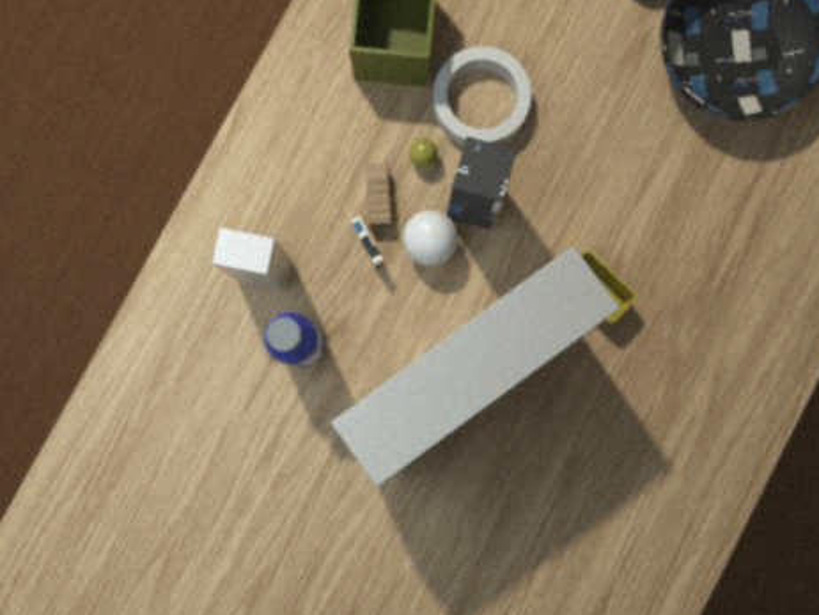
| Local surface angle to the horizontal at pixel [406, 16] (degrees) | 0 |
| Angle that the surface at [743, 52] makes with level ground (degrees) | 0 |
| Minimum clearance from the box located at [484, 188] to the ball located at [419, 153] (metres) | 0.03 |
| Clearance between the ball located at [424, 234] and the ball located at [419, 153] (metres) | 0.05 |
